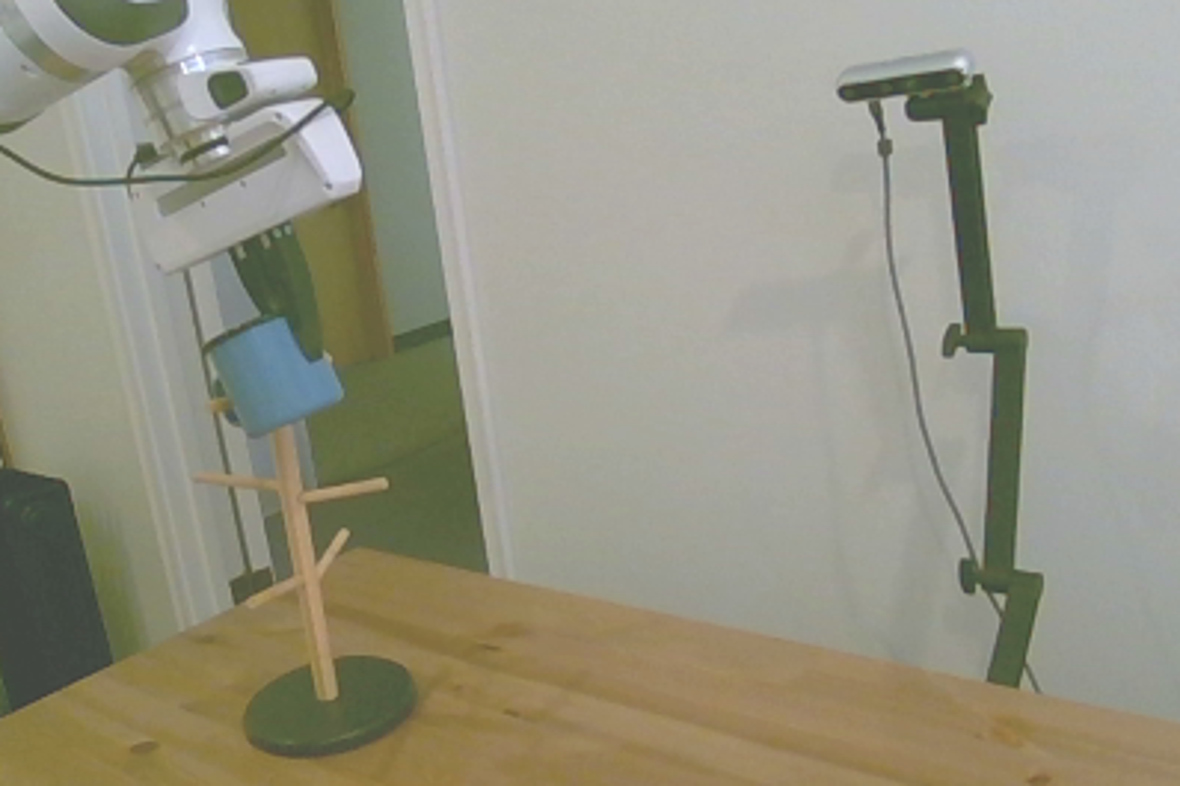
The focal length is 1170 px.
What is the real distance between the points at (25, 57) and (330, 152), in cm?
19.6
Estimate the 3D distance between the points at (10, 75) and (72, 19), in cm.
7.1
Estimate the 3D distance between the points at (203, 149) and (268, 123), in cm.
5.9
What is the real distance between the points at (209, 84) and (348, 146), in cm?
10.1
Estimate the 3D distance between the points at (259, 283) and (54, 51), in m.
0.208
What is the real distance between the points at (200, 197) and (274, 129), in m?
0.093
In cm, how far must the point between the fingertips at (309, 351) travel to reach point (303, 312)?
3.2
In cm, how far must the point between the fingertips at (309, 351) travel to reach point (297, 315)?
3.3
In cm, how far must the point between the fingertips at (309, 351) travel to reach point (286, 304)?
4.1
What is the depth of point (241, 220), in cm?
83.9
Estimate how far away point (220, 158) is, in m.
0.830
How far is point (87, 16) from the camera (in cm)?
71.2
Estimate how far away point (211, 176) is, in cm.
84.3
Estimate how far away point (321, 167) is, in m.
0.786
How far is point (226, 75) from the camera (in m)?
0.784
